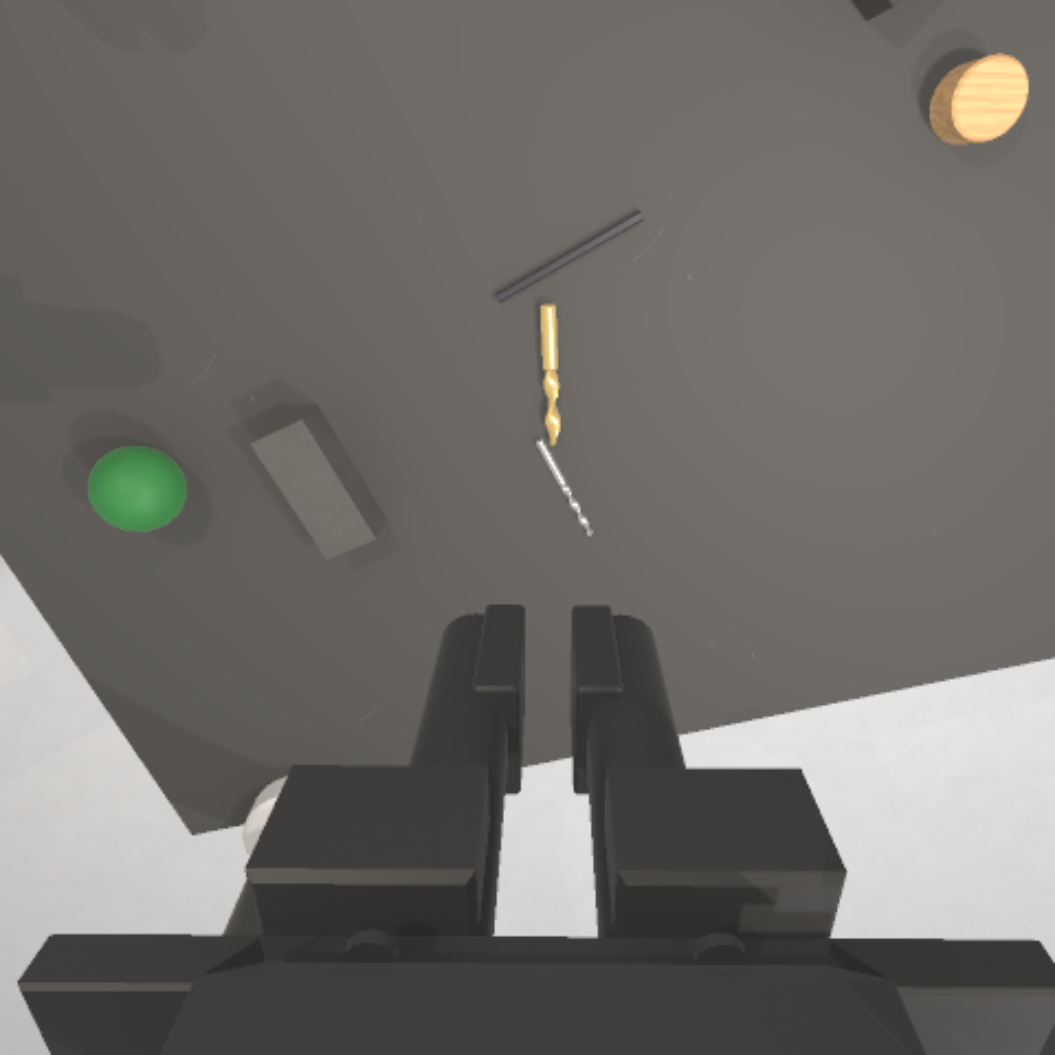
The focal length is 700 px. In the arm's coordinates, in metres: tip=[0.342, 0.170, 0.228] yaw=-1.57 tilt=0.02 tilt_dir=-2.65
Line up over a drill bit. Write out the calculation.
Drill bit: at (550, 368)
Spot straight below the gripper: (545, 370)
Gap right in the image: about 0.003 m
Gap up in the image: about 0.002 m
Image right, in the arm's axes = (cos(yaw), sin(yaw)) = (cos(-1.57), sin(-1.57)) = (0.001, -1.000)
Image up, in the arm's axes = (-sin(yaw), cos(yaw)) = (1.000, 0.001)
Move = gap right * image right + gap up * image up = 0.003 * (0.001, -1.000) + 0.002 * (1.000, 0.001) = (0.002, -0.003) m
Goal = tip + move = (0.342, 0.170) + (0.002, -0.003) = (0.344, 0.167) m
Distance to move = sqrt(0.002^2 + (-0.003)^2) = 0.004 m
Lined up before moving (within 0.02 m)? 0.004 < 0.02, so yes
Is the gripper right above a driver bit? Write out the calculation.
Driver bit: at (570, 256)
Spot straight below the gripper: (545, 370)
Gap right in the image: about 0.011 m
Gap up in the image: about 0.053 m
Image right, in the arm's axes = (cos(yaw), sin(yaw)) = (cos(-1.57), sin(-1.57)) = (0.001, -1.000)
Image up, in the arm's axes = (-sin(yaw), cos(yaw)) = (1.000, 0.001)
Move = gap right * image right + gap up * image up = 0.011 * (0.001, -1.000) + 0.053 * (1.000, 0.001) = (0.053, -0.011) m
Goal = tip + move = (0.342, 0.170) + (0.053, -0.011) = (0.395, 0.159) m
Distance to move = sqrt(0.053^2 + (-0.011)^2) = 0.054 m
Lined up (within 0.02 m)? 0.054 >= 0.02, so no
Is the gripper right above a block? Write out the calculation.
Block: at (319, 482)
Spot straight below the gripper: (545, 370)
Gap right in the image: about -0.110 m
Gap up in the image: about -0.051 m
Image right, in the arm's axes = (cos(yaw), sin(yaw)) = (cos(-1.57), sin(-1.57)) = (0.001, -1.000)
Image up, in the arm's axes = (-sin(yaw), cos(yaw)) = (1.000, 0.001)
Move = gap right * image right + gap up * image up = -0.110 * (0.001, -1.000) + (-0.051) * (1.000, 0.001) = (-0.051, 0.110) m
Goal = tip + move = (0.342, 0.170) + (-0.051, 0.110) = (0.291, 0.280) m
Distance to move = sqrt((-0.051)^2 + 0.110^2) = 0.121 m
Lined up (within 0.02 m)? 0.121 >= 0.02, so no
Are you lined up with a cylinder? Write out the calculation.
Cylinder: at (979, 100)
Spot straight below the gripper: (545, 370)
Gap right in the image: about 0.174 m
Gap up in the image: about 0.115 m
Image right, in the arm's axes = (cos(yaw), sin(yaw)) = (cos(-1.57), sin(-1.57)) = (0.001, -1.000)
Image up, in the arm's axes = (-sin(yaw), cos(yaw)) = (1.000, 0.001)
Move = gap right * image right + gap up * image up = 0.174 * (0.001, -1.000) + 0.115 * (1.000, 0.001) = (0.115, -0.174) m
Goal = tip + move = (0.342, 0.170) + (0.115, -0.174) = (0.457, -0.004) m
Distance to move = sqrt(0.115^2 + (-0.174)^2) = 0.209 m
Lined up (within 0.02 m)? 0.209 >= 0.02, so no
